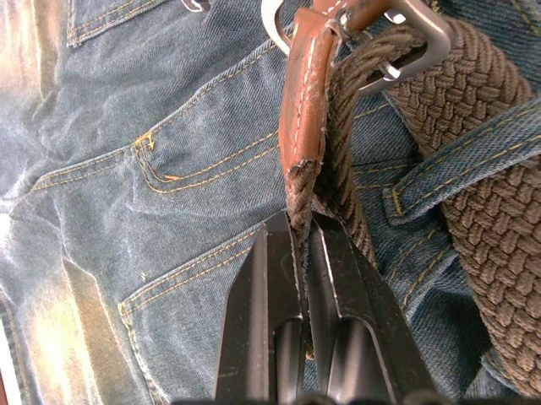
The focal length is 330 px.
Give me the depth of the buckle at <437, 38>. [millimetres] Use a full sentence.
The buckle at <437, 38> appears at a camera distance of 73 mm.
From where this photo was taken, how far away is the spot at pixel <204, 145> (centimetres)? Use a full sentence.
Seen from the camera, the spot at pixel <204, 145> lies at a depth of 15.7 cm.
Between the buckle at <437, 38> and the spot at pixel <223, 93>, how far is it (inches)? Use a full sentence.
The segment joining the spot at pixel <223, 93> and the buckle at <437, 38> has a length of 3.8 in.
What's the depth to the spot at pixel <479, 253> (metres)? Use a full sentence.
From the lens, the spot at pixel <479, 253> is about 0.083 m away.
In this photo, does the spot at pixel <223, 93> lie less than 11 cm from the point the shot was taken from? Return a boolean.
False
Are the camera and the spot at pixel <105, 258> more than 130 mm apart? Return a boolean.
True
